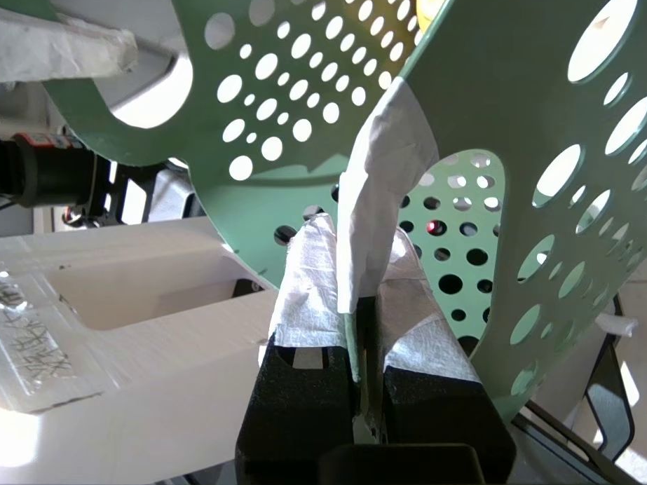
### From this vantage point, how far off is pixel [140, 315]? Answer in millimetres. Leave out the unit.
333

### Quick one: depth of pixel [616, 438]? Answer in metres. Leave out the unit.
0.478

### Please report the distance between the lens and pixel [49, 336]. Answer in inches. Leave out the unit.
9.0

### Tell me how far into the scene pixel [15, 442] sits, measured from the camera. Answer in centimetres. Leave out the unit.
19.2

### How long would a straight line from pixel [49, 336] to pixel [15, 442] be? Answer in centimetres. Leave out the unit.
5.4

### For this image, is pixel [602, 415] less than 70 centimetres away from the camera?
Yes.

